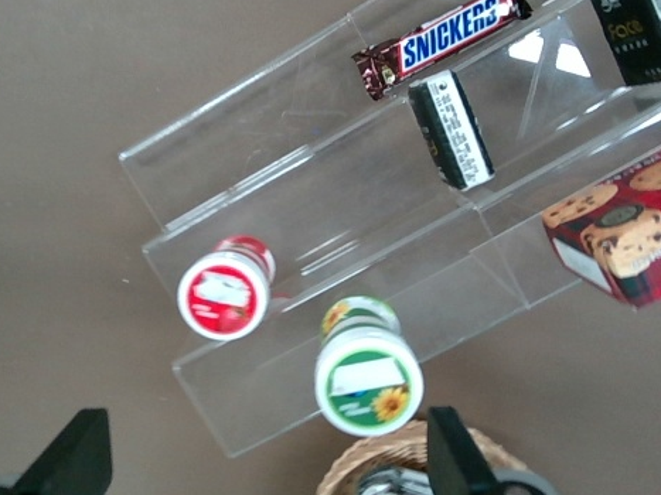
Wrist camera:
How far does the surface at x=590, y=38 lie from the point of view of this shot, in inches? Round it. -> about 18 inches
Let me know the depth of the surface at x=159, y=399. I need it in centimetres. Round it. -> about 54 centimetres
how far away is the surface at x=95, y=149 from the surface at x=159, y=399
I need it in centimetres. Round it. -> about 25 centimetres
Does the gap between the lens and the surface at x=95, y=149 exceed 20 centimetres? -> yes
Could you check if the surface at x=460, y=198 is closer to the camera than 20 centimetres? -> no
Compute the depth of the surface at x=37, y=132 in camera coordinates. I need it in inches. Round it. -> about 19 inches
